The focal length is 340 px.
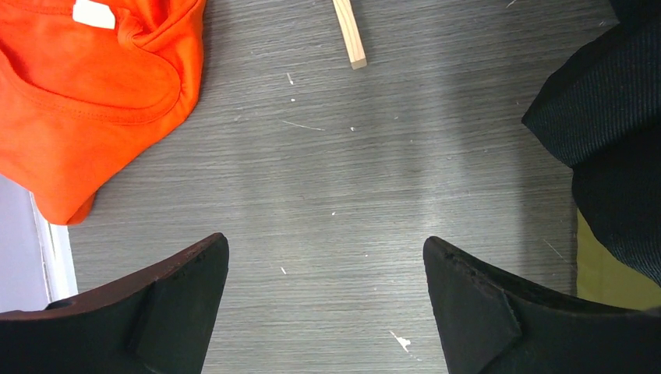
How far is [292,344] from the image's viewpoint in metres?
0.310

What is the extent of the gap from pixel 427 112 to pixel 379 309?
172 mm

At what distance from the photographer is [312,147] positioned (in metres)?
0.288

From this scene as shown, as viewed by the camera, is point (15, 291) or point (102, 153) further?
point (15, 291)

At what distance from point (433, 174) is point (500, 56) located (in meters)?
0.103

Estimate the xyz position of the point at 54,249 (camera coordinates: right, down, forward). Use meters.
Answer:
(-0.297, 0.065, 0.358)

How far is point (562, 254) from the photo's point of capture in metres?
0.265

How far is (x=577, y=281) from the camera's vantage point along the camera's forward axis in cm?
24.0

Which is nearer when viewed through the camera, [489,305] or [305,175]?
[489,305]

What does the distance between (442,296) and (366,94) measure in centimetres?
19.3

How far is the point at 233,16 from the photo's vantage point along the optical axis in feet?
0.937

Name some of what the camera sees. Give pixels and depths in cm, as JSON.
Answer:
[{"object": "black fabric", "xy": [607, 140], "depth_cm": 11.4}]

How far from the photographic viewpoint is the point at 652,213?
0.104 m

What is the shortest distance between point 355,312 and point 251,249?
0.108 metres

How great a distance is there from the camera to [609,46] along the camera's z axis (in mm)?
106

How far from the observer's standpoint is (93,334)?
6.2 cm

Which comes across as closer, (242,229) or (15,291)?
(242,229)

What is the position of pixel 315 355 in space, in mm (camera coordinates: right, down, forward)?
(-14, 153, 308)
